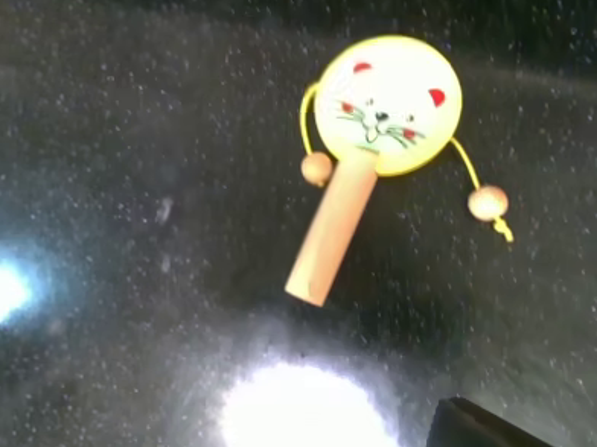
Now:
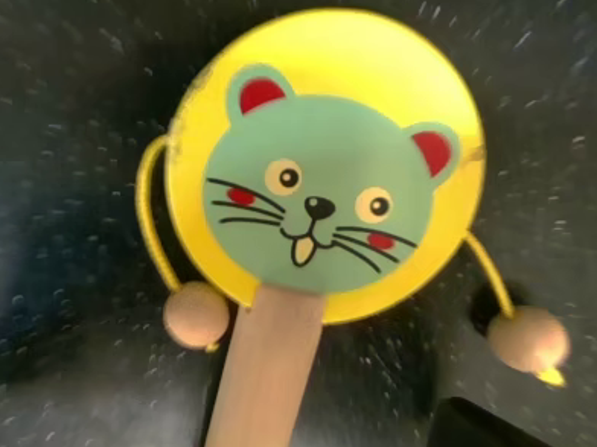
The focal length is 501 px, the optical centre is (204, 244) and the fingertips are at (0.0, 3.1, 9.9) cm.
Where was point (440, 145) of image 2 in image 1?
[441, 94]
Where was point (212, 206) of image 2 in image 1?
[333, 110]
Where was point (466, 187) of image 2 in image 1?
[452, 114]
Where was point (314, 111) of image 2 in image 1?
[385, 75]
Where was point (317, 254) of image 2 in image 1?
[378, 137]
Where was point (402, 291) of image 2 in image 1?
[418, 160]
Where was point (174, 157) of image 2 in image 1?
[320, 90]
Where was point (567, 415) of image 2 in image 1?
[522, 269]
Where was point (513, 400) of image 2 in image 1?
[487, 254]
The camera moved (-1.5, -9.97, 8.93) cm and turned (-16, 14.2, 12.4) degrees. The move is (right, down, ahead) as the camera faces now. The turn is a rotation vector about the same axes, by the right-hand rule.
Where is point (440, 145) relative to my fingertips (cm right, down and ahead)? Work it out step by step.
Match in image 1: (441, 94)
Lens distortion: small
With the camera's turn undone = (441, 94) rotated by (16, -14.2, -12.4) degrees = (271, -97)
Disparity in y = -97 - 145 = -242 px
Pixels from centre = -97 - 244 = -341 px
Depth = (focal length · move down - pixels from centre · move ahead) / disparity = (501 · (-9.97) - (-341) · 8.93) / (-242) = (-4994.97 - (-3045.13)) / (-242) = -1949.84 / (-242) = 8.1 cm
Right of the camera = (x - centre x) · depth / focal length = (440 - 204) · 8.1 / 501 = 3.8 cm
Down from the camera = (y - centre y) · depth / focal length = (145 - 244) · 8.1 / 501 = -1.6 cm
From the fingertips = (right, down, depth) - fingertips = (3.8, -1.6, 8.1) - (0.0, 3.1, 9.9) = (3.8, -4.7, -1.8) cm
Between the fingers? no
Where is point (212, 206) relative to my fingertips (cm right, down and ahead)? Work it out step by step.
Match in image 1: (333, 110)
Lens distortion: small
With the camera's turn undone = (333, 110) rotated by (16, -14.2, -12.4) degrees = (164, -65)
Disparity in y = -65 - 206 = -271 px
Pixels from centre = -65 - 244 = -309 px
Depth = (focal length · move down - pixels from centre · move ahead) / disparity = (501 · (-9.97) - (-309) · 8.93) / (-271) = (-4994.97 - (-2759.37)) / (-271) = -2235.6 / (-271) = 8.2 cm
Right of the camera = (x - centre x) · depth / focal length = (212 - 204) · 8.2 / 501 = 0.1 cm
Down from the camera = (y - centre y) · depth / focal length = (206 - 244) · 8.2 / 501 = -0.6 cm
From the fingertips = (right, down, depth) - fingertips = (0.1, -0.6, 8.2) - (0.0, 3.1, 9.9) = (0.1, -3.7, -1.7) cm
Between the fingers? no
